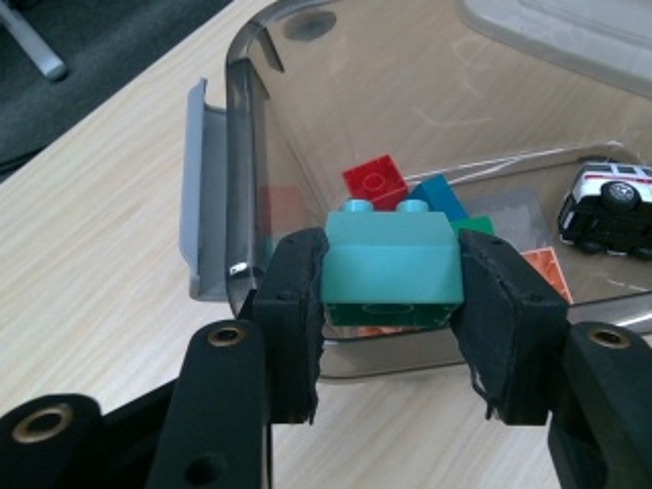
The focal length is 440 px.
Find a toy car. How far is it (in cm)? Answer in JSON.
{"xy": [636, 212], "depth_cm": 21.8}
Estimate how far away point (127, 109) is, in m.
0.36
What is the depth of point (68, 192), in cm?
33.4
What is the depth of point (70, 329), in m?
0.28
